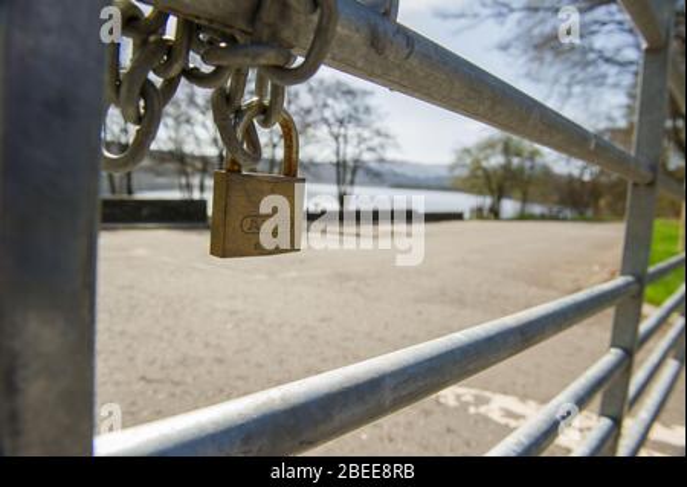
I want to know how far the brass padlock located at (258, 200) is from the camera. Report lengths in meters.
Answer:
0.369 m
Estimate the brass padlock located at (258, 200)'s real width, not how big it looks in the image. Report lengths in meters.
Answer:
0.044 m
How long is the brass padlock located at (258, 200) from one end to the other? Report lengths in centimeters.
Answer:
7.3 cm
